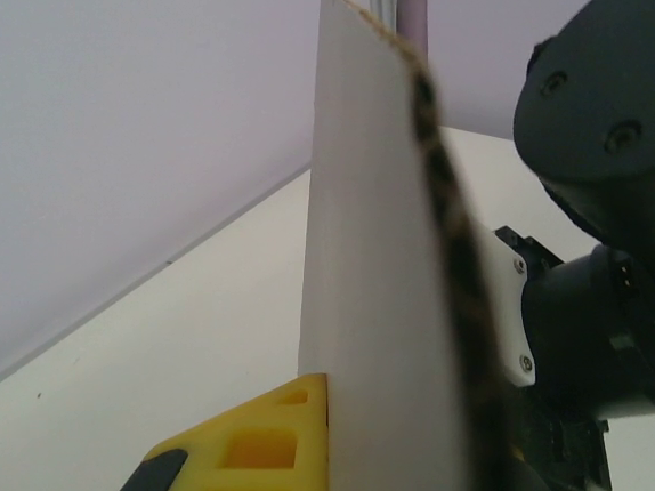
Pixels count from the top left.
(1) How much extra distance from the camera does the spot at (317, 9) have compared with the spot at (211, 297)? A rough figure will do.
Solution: approx. 155 millimetres
